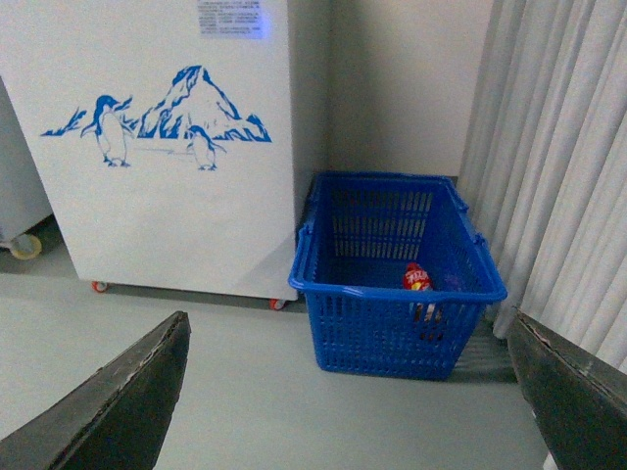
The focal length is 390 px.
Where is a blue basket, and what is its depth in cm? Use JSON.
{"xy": [383, 337], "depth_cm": 70.2}
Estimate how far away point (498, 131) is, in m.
0.839
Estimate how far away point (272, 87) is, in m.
0.615
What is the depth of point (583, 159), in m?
0.524
